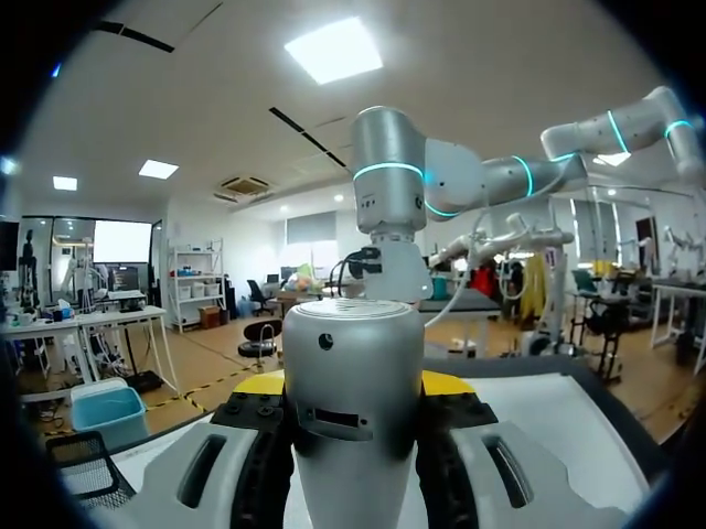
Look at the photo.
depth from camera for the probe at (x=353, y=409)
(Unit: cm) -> 7 cm
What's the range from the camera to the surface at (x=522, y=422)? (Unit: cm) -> 22 cm
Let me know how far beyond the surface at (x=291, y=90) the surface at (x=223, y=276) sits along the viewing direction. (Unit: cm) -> 274 cm
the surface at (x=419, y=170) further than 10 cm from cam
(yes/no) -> yes
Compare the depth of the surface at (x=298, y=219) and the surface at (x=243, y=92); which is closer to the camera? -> the surface at (x=243, y=92)
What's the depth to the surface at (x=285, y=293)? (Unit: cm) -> 209 cm
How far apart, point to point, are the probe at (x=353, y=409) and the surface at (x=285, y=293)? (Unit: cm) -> 214 cm
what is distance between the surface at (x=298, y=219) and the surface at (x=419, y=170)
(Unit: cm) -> 563 cm
